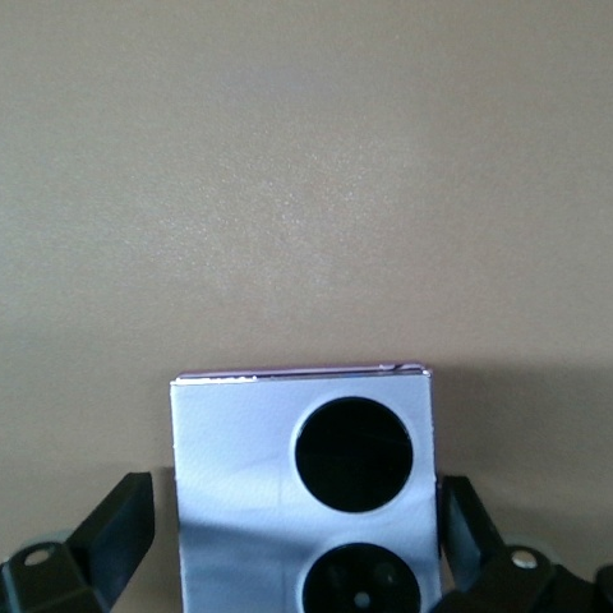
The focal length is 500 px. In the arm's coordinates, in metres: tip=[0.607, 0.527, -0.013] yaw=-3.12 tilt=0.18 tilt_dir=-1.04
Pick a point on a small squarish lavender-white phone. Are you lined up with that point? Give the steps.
Small squarish lavender-white phone: at (236, 493)
Spot straight below the gripper: (302, 488)
Offset right in the picture: about -0.013 m
Offset up in the picture: about 0.009 m
Picture right, in the arm's axes = (cos(yaw), sin(yaw)) = (cos(-3.12), sin(-3.12)) = (-1.000, -0.022)
Picture up, in the arm's axes = (-sin(yaw), cos(yaw)) = (0.022, -1.000)
Move = offset right * picture right + offset up * picture up = -0.013 * (-1.000, -0.022) + 0.009 * (0.022, -1.000) = (0.013, -0.009) m
Target = tip + move = (0.607, 0.527) + (0.013, -0.009) = (0.620, 0.518) m
Distance to move = sqrt(0.013^2 + (-0.009)^2) = 0.016 m
Lined up (within 0.02 m)? 0.016 < 0.02, so yes
